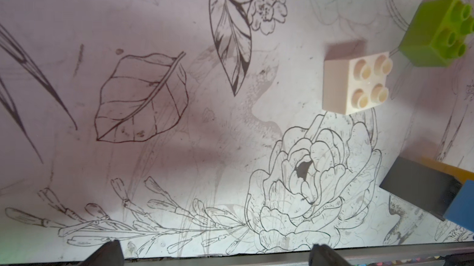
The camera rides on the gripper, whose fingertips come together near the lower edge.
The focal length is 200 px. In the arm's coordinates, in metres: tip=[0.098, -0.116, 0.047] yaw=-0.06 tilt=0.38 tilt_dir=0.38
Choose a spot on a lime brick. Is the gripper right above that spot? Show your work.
Lime brick: at (443, 21)
Where the gripper would land: (196, 202)
Offset right in the image ≈ 0.164 m
Offset up in the image ≈ 0.106 m
Image right, in the arm's axes = (cos(yaw), sin(yaw)) = (cos(-0.06), sin(-0.06)) = (0.998, -0.060)
Image up, in the arm's axes = (-sin(yaw), cos(yaw)) = (0.060, 0.998)
Move = offset right * image right + offset up * image up = 0.164 * (0.998, -0.060) + 0.106 * (0.060, 0.998) = (0.170, 0.096) m
New position = tip + move = (0.098, -0.116) + (0.170, 0.096) = (0.268, -0.020) m
Distance to move = sqrt(0.170^2 + 0.096^2) = 0.195 m
Lined up (within 0.02 m)? 0.195 >= 0.02, so no
